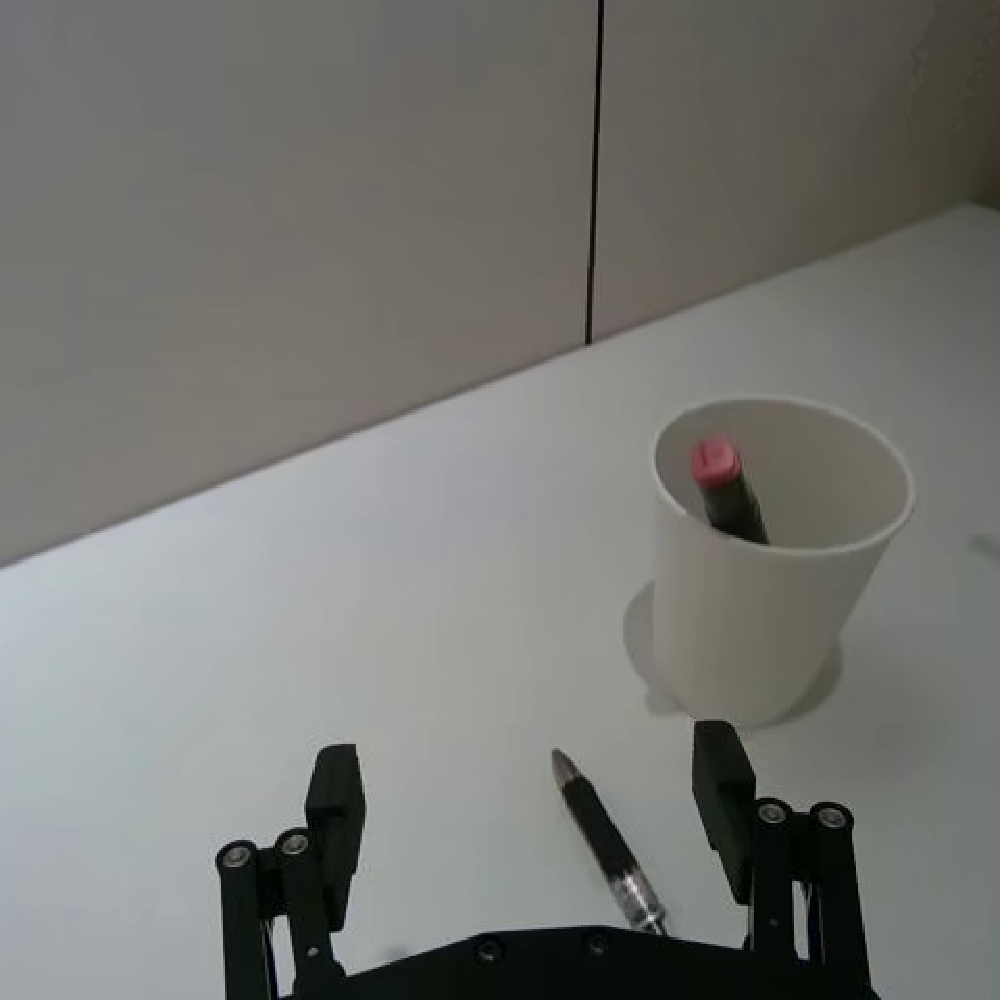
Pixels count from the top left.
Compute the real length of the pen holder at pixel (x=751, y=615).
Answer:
4.8 inches
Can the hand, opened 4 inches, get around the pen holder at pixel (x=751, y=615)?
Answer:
yep
